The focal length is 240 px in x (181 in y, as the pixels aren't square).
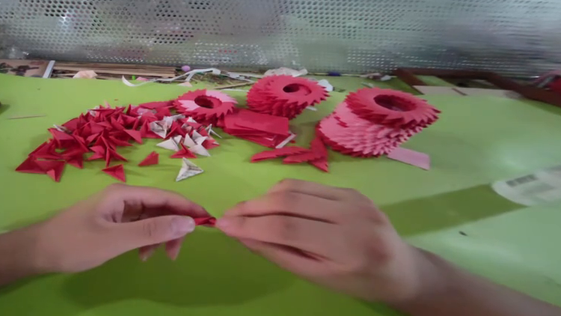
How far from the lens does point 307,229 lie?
16.1 cm

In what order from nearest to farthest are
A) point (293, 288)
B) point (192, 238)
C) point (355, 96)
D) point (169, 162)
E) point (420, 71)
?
point (192, 238) < point (293, 288) < point (169, 162) < point (355, 96) < point (420, 71)

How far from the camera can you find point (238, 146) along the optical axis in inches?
13.68

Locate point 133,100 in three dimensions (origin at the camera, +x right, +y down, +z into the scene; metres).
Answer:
(-0.237, -0.126, 0.343)

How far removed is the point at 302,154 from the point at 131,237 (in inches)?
10.25

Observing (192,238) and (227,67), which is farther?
(227,67)

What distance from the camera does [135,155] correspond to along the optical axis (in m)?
0.27

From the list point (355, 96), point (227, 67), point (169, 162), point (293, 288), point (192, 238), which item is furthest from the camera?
point (227, 67)

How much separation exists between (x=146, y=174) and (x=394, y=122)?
11.74 inches

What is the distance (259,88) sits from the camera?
1.275ft

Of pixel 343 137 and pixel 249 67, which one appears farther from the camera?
pixel 249 67

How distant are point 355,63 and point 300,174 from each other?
0.59 metres

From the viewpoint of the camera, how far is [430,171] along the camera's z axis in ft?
1.40

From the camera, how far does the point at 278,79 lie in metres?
0.40

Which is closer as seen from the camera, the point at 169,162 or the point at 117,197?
the point at 117,197

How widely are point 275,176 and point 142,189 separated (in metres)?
0.18

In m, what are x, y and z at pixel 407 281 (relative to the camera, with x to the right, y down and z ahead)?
(0.064, 0.091, 0.194)

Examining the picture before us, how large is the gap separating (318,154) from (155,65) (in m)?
0.41

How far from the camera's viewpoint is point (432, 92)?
1.987 feet

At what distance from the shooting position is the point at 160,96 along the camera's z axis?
372 millimetres

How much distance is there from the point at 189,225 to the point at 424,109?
0.33 meters

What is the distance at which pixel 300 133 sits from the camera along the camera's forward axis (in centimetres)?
41.5

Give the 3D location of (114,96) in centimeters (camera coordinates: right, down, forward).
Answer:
(-27.3, -13.8, 33.4)
